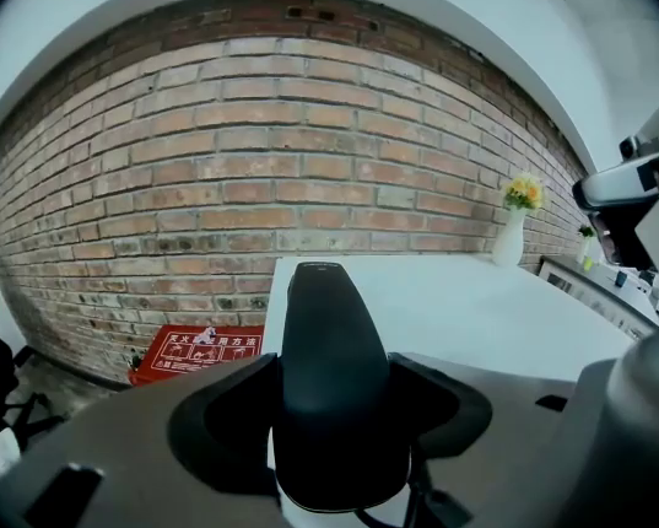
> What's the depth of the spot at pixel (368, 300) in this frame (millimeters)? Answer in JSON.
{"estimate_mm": 301}
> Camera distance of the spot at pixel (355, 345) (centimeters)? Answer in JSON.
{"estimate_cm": 9.8}
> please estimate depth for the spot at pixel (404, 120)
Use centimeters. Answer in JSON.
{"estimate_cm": 37.4}
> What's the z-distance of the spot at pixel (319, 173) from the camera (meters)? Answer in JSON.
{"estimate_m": 0.392}
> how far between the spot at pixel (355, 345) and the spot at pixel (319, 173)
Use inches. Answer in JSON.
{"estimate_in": 15.2}
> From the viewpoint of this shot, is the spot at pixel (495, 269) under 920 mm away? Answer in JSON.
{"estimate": true}
